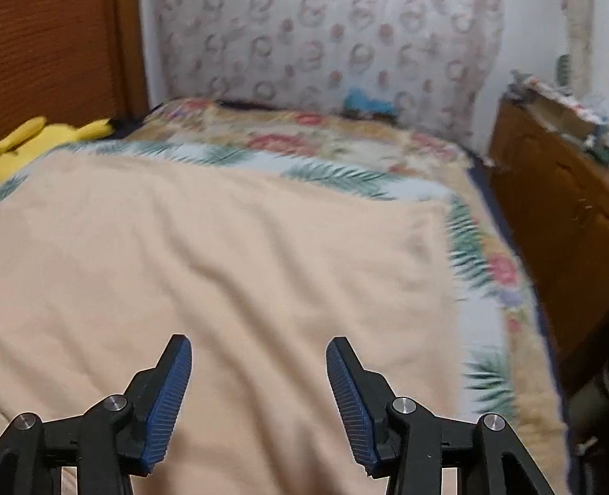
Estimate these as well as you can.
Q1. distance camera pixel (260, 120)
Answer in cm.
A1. around 131.6 centimeters

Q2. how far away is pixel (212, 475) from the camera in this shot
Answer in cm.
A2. around 12.5 centimeters

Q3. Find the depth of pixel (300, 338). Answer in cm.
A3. around 19.6 centimeters

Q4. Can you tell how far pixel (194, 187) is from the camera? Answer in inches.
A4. around 12.9 inches

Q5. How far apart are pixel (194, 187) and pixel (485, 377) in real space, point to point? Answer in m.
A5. around 0.323 meters

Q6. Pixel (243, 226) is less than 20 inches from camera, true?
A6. yep

